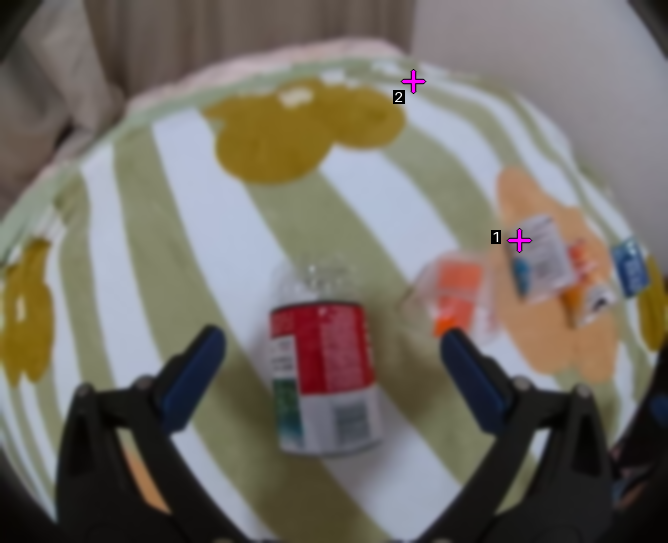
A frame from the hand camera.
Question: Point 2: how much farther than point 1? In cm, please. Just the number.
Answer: 10.7

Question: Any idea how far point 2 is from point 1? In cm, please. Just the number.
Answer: 28.1

